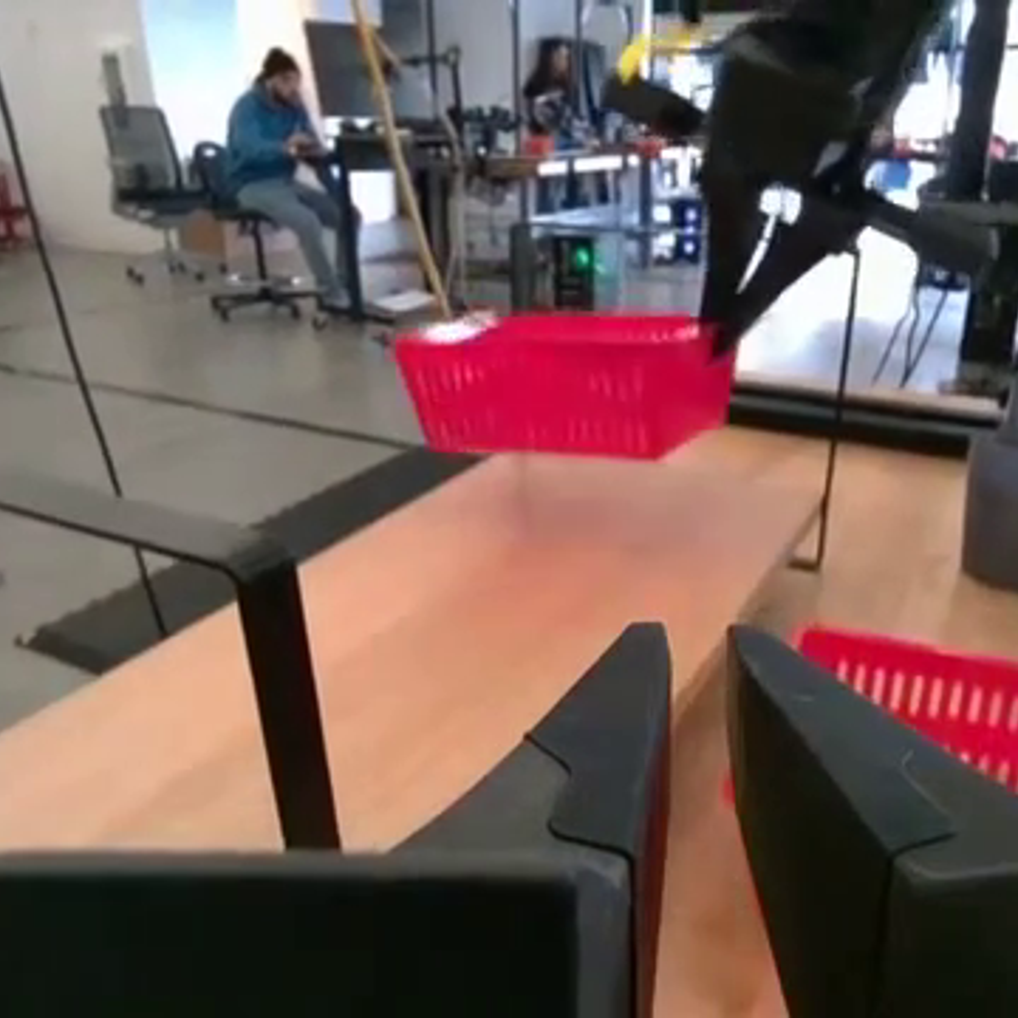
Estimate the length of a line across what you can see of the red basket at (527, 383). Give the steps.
Physical size ≈ 16.2 cm
Edges: (408, 385), (728, 385)
Apparent size = 728 - 408 = 320 px
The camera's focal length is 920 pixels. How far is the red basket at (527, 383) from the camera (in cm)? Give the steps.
Depth = focal length · physical size / apparent size = 920 · 16.2 / 320 = 46.6 cm
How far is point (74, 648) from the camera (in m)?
2.159
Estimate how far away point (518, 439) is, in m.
0.458
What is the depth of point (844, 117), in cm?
33.3
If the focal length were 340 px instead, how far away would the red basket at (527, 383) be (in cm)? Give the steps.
Depth = focal length · physical size / apparent size = 340 · 16.2 / 320 = 17.2 cm
